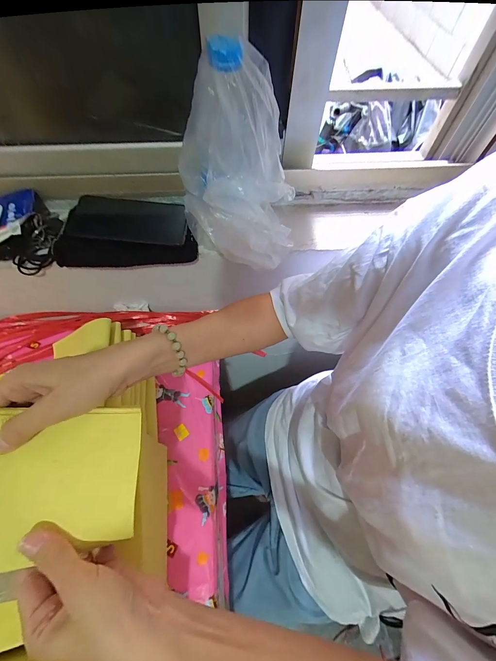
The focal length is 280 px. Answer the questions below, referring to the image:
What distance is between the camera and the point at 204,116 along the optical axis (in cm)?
30.4

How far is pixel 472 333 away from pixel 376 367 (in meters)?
0.082

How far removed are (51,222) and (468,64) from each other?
69.3cm

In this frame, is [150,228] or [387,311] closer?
[387,311]

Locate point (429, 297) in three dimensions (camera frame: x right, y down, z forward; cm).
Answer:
(14.1, -2.6, 21.8)

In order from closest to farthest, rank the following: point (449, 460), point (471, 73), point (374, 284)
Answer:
point (449, 460), point (374, 284), point (471, 73)

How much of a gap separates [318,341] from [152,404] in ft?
0.921

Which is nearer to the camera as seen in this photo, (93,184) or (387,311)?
(387,311)

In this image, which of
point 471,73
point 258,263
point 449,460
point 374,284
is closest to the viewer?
point 449,460

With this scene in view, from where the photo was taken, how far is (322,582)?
443mm

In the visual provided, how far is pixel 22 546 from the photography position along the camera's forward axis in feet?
0.665

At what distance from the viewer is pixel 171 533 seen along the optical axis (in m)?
0.370

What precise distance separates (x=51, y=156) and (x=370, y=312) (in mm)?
473

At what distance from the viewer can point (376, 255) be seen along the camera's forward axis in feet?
0.854

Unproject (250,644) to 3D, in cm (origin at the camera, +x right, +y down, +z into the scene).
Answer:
(0.2, 23.4, 20.8)

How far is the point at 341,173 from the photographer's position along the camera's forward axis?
433mm

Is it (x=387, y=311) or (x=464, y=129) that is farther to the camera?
(x=464, y=129)

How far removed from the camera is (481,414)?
168 millimetres

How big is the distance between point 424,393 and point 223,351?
0.204 m

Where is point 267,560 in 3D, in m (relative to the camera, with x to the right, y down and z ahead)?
(0.034, 0.398, 0.484)

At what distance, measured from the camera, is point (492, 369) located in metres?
0.166

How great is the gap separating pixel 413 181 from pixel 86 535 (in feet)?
2.005

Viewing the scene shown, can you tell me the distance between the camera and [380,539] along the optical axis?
0.274m
